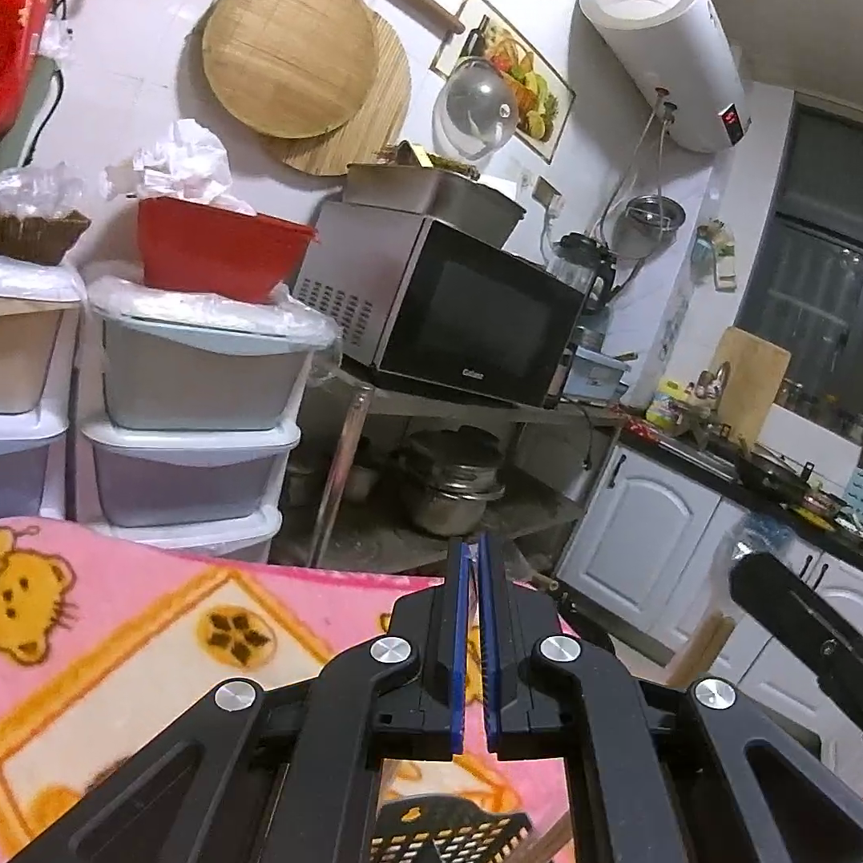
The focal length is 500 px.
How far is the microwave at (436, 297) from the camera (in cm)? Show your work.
True size ≈ 26.1 cm
Edges: (407, 380), (461, 231)
Size in pixels = √((461 − 407)² + (380 − 231)²) = 158 px
Depth = focal length × true size / size in pixels = 500 × 26.1 / 158 = 82.6 cm
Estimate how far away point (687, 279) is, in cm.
193.3
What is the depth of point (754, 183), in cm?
182.1
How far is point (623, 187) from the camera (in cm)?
173.5
